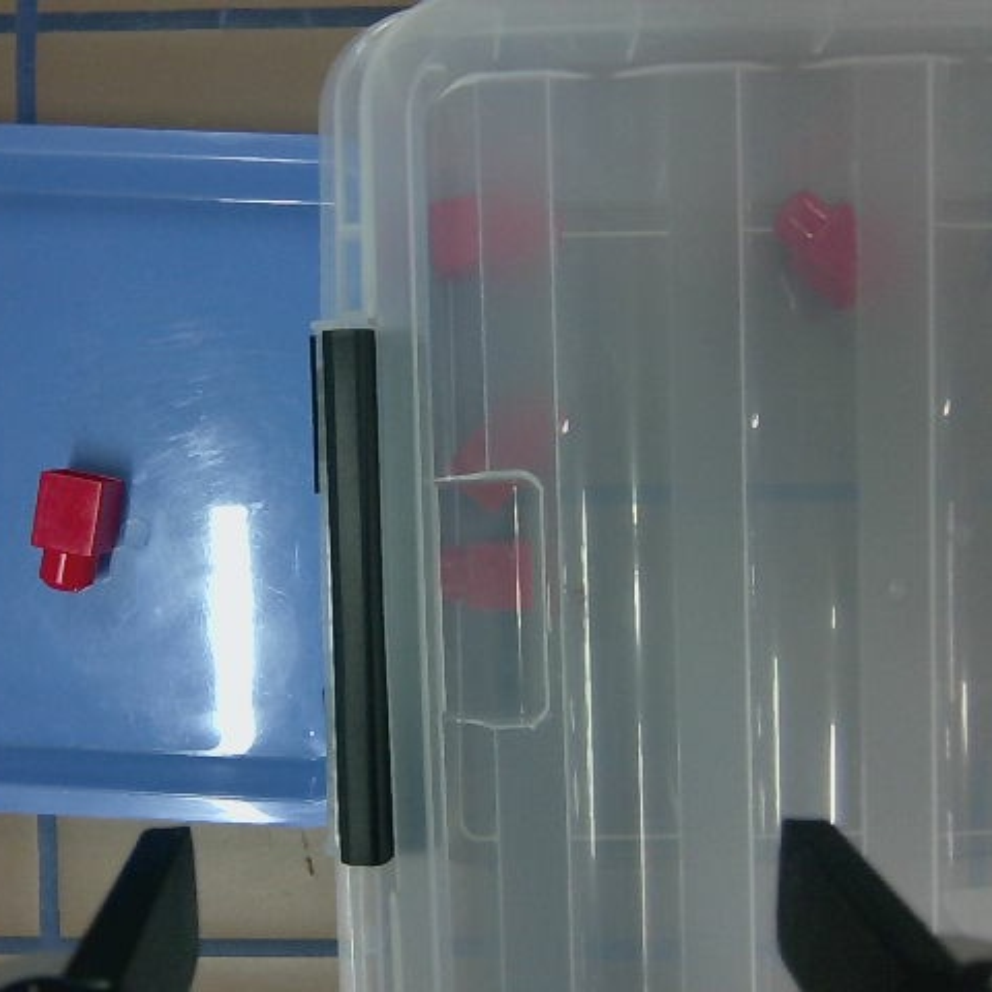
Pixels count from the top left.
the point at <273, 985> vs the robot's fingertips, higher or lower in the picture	Lower.
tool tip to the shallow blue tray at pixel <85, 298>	0.400m.
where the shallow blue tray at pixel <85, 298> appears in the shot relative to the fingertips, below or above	Above.
